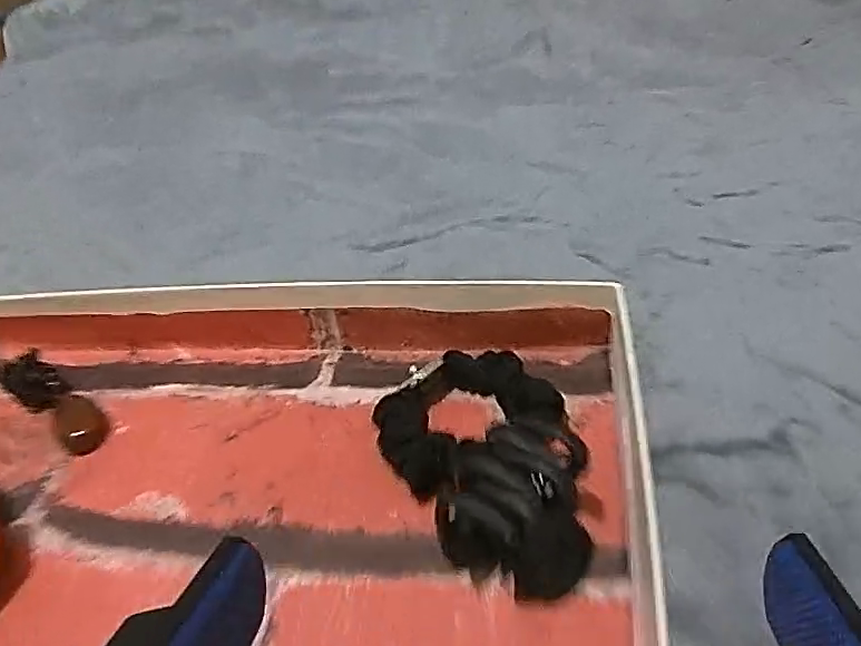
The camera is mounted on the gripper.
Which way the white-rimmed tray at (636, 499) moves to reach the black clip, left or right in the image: left.
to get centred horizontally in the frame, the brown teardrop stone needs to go right.
